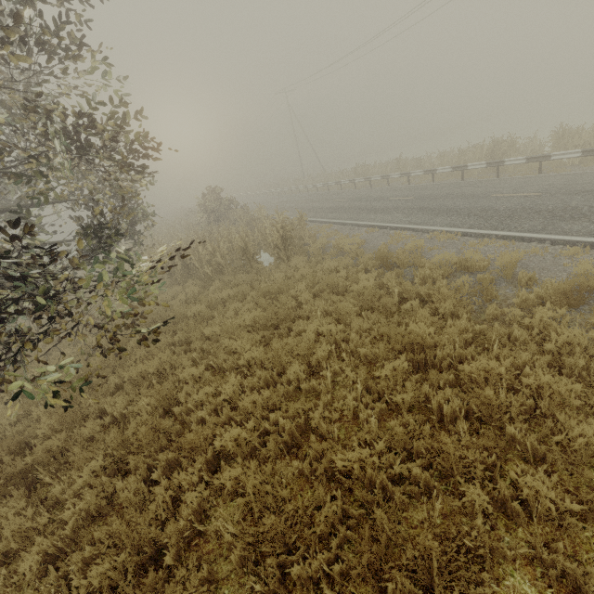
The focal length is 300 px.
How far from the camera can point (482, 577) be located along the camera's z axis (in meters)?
2.66

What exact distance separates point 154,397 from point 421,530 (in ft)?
16.1

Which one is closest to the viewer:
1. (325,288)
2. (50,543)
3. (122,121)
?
(50,543)

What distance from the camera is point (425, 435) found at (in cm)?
406

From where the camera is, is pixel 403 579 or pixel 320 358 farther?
pixel 320 358

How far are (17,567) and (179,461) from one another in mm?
2044

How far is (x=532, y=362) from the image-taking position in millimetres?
4594

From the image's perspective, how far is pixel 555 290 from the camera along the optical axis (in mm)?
5590

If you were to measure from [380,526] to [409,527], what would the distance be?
0.39 m

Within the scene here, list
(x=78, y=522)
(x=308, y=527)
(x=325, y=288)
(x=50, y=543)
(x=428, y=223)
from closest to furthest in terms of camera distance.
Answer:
(x=308, y=527) → (x=50, y=543) → (x=78, y=522) → (x=325, y=288) → (x=428, y=223)

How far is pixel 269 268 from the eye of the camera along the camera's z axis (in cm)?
1316

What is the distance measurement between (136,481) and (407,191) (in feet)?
60.4

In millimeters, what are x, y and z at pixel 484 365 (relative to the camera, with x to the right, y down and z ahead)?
(2688, 981, 4270)

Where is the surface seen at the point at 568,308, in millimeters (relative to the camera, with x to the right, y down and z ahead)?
(5006, 214, 5477)

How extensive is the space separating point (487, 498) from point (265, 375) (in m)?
3.87

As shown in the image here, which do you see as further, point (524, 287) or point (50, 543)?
point (524, 287)

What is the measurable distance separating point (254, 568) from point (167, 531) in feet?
3.86

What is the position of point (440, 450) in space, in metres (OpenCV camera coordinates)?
(1.73, 1.85, 3.58)

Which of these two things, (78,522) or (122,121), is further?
(122,121)

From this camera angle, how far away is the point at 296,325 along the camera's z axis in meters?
7.29

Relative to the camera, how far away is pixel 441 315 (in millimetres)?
6230

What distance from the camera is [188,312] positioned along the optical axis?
9.38m

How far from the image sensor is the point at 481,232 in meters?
9.41
